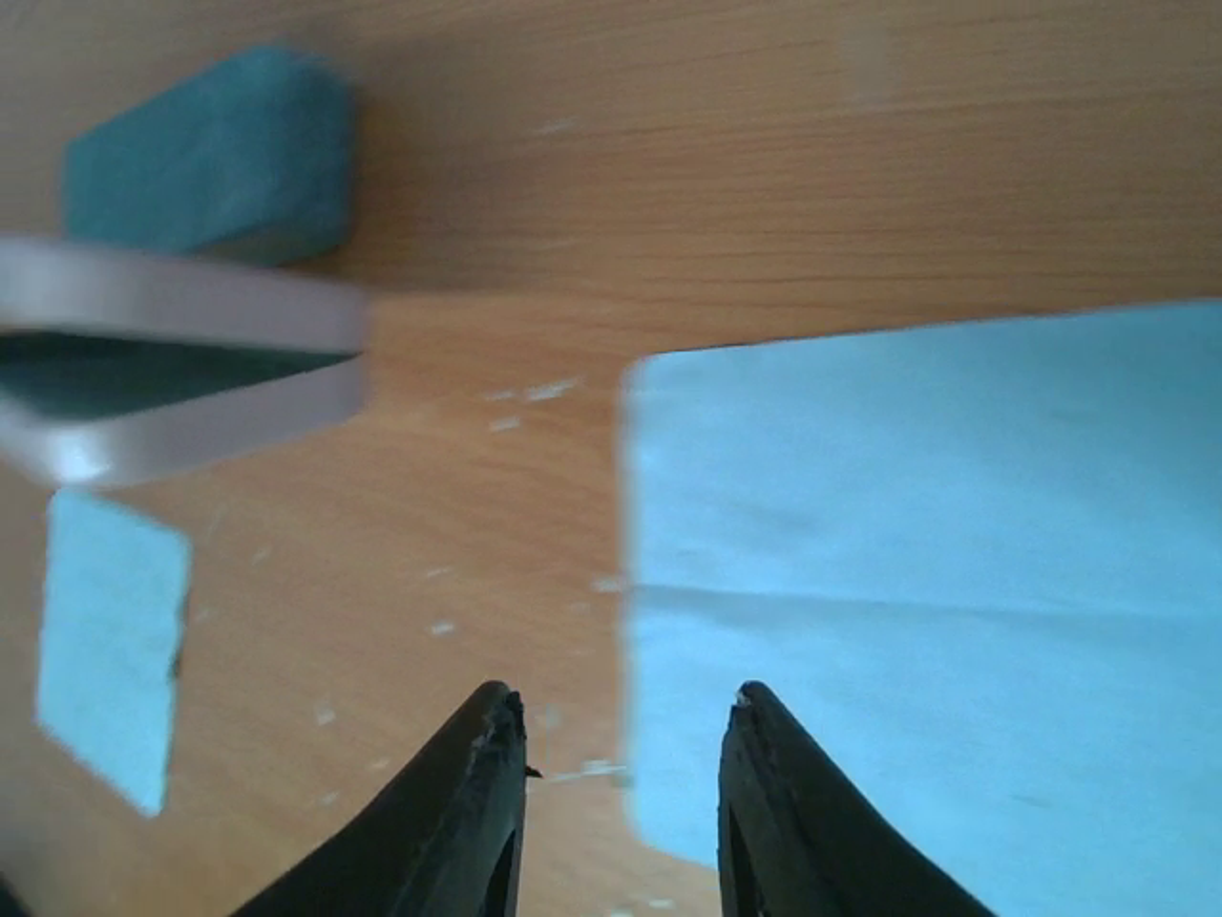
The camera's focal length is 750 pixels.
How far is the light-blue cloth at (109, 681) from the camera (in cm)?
37.8
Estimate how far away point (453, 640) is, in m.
0.242
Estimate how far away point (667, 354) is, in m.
0.200
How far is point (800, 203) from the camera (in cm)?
18.1
